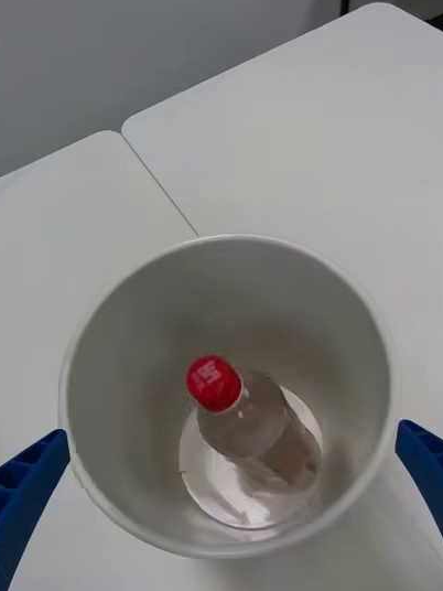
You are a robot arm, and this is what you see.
Who's farther from the camera here, the point at [166, 347] or the point at [304, 271]?
The point at [166, 347]
How much distance separates the camera from the point at [157, 264]? (Unit: inches)
Approx. 12 inches
From the camera's point of view, is the point at [176, 108] or the point at [94, 74] farther away?
The point at [94, 74]
what depth is the point at [190, 111] at
(Unit: inches)
Approx. 30 inches
